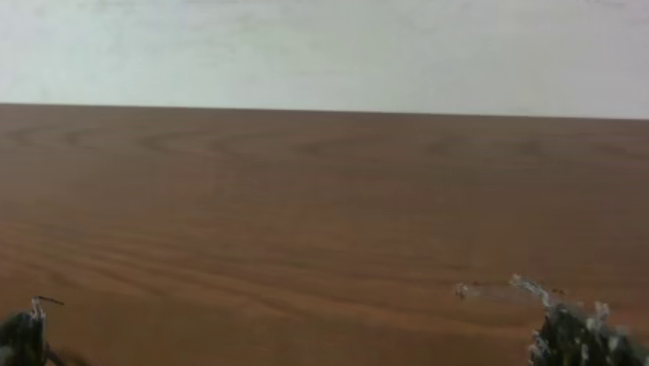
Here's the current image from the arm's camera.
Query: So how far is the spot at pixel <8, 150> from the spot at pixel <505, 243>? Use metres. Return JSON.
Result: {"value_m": 0.547}
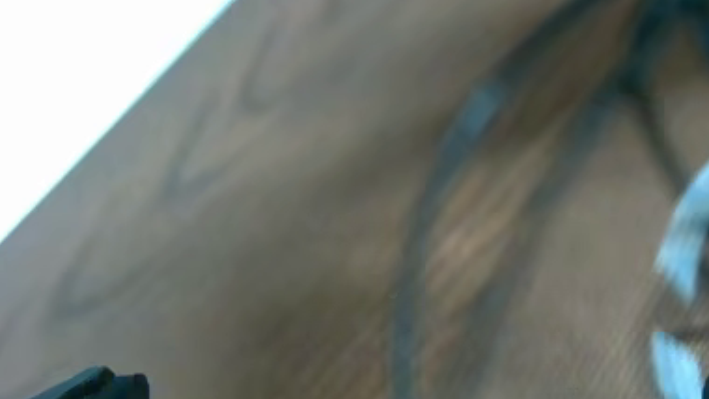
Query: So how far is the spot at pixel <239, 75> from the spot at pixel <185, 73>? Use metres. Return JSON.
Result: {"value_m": 0.053}
